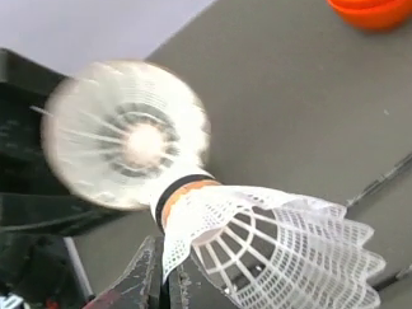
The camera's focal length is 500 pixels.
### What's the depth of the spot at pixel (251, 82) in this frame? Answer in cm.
Close to 63.8 centimetres.

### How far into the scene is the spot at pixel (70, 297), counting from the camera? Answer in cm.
56.9 centimetres or so.

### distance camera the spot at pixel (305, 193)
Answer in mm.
Maybe 516 millimetres.

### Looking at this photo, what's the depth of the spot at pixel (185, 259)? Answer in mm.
It's roughly 120 millimetres from the lens.

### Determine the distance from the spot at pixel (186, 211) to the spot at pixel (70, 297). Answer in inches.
Roughly 18.4 inches.

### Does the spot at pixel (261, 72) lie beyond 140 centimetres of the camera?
No

